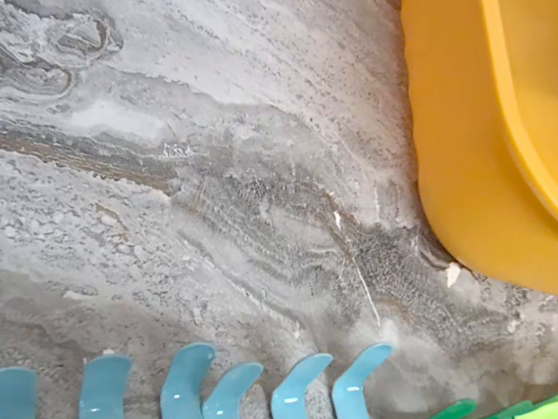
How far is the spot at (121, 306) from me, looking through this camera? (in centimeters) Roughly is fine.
18 cm
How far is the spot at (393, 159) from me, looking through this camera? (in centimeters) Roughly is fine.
26 cm
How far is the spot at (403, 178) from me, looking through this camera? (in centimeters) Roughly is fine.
26 cm
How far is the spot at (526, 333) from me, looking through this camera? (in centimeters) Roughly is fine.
25 cm
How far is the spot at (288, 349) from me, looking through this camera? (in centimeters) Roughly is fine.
20 cm
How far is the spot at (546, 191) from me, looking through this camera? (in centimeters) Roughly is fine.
18 cm
